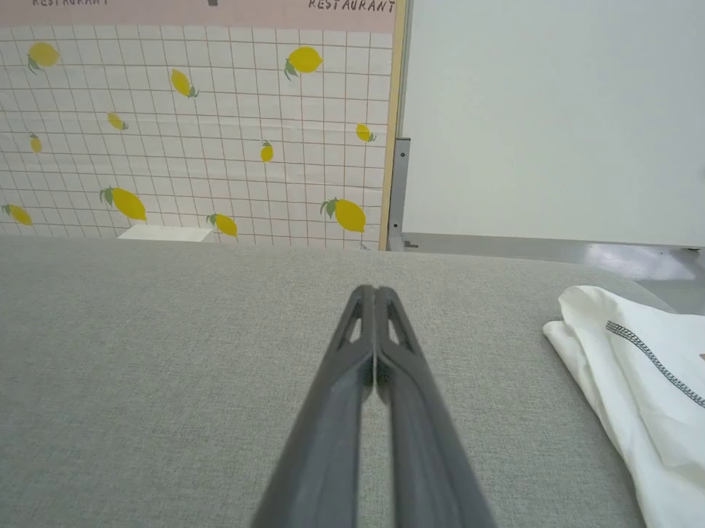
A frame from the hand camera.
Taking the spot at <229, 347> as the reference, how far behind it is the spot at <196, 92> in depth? ~53.2cm
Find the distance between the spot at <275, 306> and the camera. ~32.1cm
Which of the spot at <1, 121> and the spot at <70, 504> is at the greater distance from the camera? the spot at <1, 121>
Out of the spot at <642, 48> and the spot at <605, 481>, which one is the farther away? the spot at <642, 48>
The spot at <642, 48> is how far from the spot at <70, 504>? ~128.6cm
